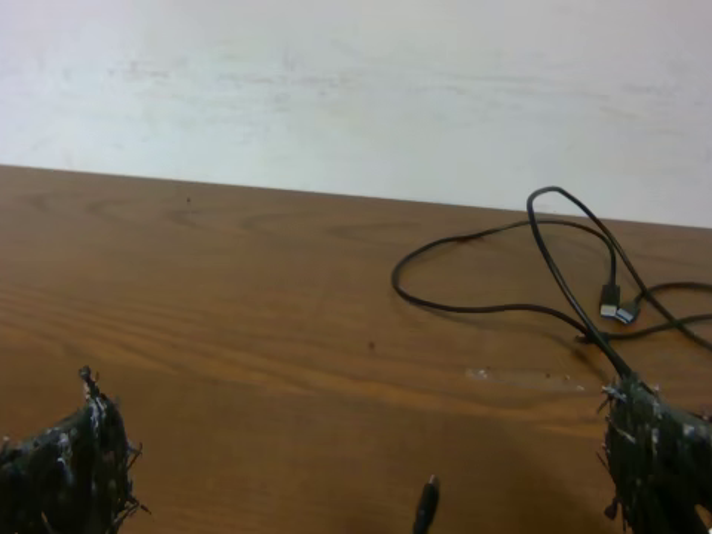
Query: Looking at the image, how far left or right of the fingertips is the small plug near (610, 289)?
Result: About 233 mm to the right, I think.
Query: distance from camera to the small plug near (610, 289)?
Result: 447 mm from the camera.
